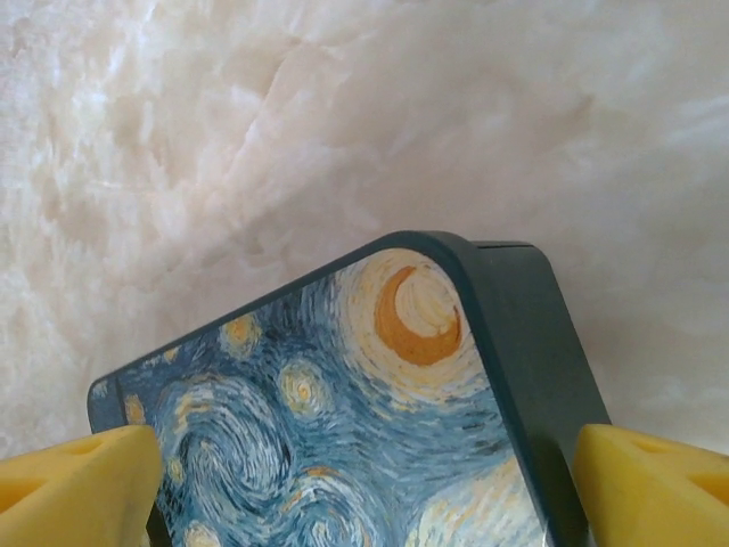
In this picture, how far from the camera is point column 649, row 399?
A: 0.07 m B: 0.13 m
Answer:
B
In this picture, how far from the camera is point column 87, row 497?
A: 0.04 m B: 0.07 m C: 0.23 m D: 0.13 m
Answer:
B
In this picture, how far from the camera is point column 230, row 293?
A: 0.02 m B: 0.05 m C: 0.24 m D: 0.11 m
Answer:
C
